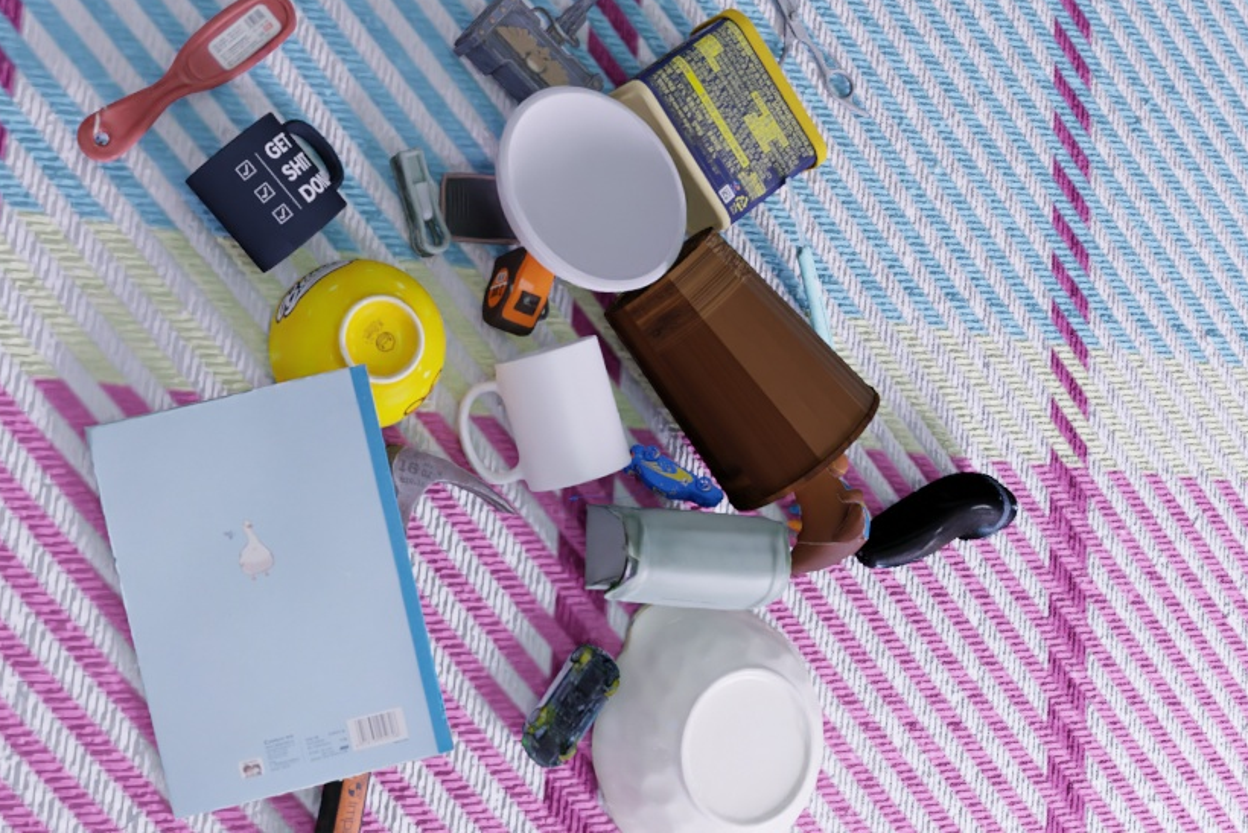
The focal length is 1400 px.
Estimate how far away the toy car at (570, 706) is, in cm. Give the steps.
Edges: (605, 652), (534, 762)
True size across the view ≈ 9.1 cm
Size in pixels = √((605 - 534)² + (762 - 652)²) = 131 px
Distance = focal length · true size / size in pixels = 1400 · 9.1 / 131 = 97.3 cm
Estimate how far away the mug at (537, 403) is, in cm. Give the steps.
Edges: (462, 448), (615, 400)
True size across the view ≈ 11.1 cm
Size in pixels = √((615 - 462)² + (448 - 400)²) = 160 px
Distance = focal length · true size / size in pixels = 1400 · 11.1 / 160 = 97.1 cm
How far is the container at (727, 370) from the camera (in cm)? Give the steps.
Edges: (664, 275), (824, 470)
True size across the view ≈ 18.0 cm
Size in pixels = √((824 - 664)² + (470 - 275)²) = 252 px
Distance = focal length · true size / size in pixels = 1400 · 18.0 / 252 = 100.0 cm
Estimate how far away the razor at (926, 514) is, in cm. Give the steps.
Edges: (855, 555), (1015, 499)
True size across the view ≈ 13.3 cm
Size in pixels = √((1015 - 855)² + (555 - 499)²) = 170 px
Distance = focal length · true size / size in pixels = 1400 · 13.3 / 170 = 109.5 cm
